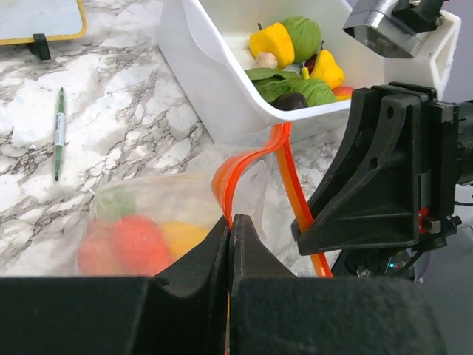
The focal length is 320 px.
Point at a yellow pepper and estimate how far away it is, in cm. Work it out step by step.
Location: (327, 72)
Endpoints: (315, 61), (344, 77)
Size in the image = √((344 − 315)² + (77 − 61)²) = 33 px
True size ≈ 6.8 cm
Distance = focal length × true size ÷ size in the image = 320 × 6.8 ÷ 33 = 65.9 cm
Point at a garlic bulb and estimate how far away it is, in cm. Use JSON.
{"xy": [266, 59], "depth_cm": 61.3}
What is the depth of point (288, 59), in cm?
64.1
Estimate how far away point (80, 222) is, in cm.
35.5
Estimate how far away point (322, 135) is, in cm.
65.8
